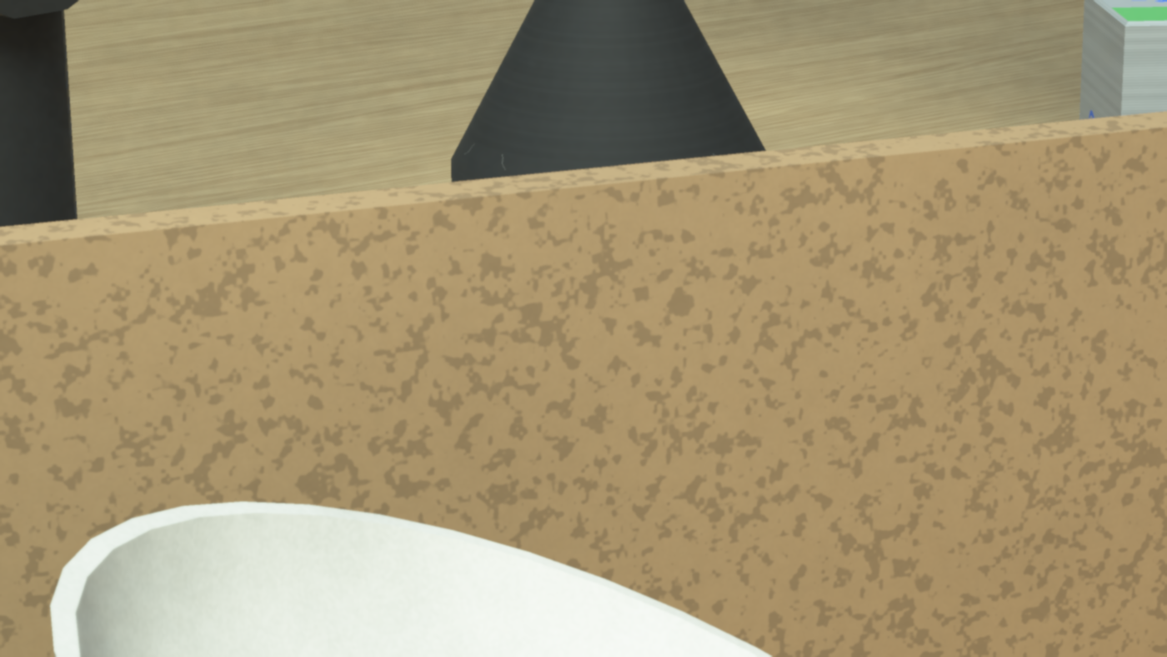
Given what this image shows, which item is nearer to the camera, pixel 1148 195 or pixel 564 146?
pixel 1148 195

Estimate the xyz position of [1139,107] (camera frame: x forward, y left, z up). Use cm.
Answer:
(57.4, -11.2, 4.5)

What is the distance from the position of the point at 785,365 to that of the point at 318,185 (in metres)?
0.700

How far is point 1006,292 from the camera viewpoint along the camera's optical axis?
48.0 centimetres

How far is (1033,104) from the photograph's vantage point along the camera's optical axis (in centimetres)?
128.1

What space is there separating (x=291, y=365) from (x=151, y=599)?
80 millimetres

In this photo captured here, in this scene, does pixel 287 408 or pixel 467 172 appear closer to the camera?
pixel 287 408

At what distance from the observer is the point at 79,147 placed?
1.221 meters

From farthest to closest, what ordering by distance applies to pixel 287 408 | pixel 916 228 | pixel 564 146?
pixel 564 146 > pixel 916 228 > pixel 287 408

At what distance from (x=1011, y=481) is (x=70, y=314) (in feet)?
0.547

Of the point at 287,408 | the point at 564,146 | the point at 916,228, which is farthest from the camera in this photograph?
the point at 564,146

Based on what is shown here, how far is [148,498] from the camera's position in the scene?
436mm

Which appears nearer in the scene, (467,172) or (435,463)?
(435,463)

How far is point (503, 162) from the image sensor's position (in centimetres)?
58.3

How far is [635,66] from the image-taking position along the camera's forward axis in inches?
22.82

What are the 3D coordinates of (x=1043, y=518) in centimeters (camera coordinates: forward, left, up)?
(49.5, -8.0, -3.3)

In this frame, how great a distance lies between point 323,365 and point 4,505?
2.07 inches

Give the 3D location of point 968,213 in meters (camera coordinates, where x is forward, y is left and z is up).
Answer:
(0.473, -0.064, 0.019)

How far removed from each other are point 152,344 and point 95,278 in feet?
0.045

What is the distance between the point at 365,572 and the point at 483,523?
61mm

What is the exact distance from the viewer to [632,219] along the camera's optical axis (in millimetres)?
452

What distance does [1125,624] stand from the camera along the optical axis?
0.508 metres

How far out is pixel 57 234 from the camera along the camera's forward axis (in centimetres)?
42.2
